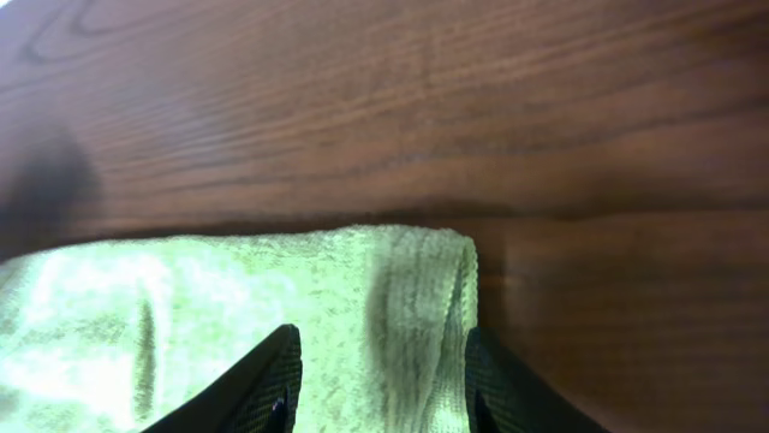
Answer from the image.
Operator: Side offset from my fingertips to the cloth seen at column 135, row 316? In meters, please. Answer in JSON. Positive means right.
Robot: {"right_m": -0.117}
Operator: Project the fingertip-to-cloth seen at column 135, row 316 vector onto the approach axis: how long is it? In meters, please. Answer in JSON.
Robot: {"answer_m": 0.075}
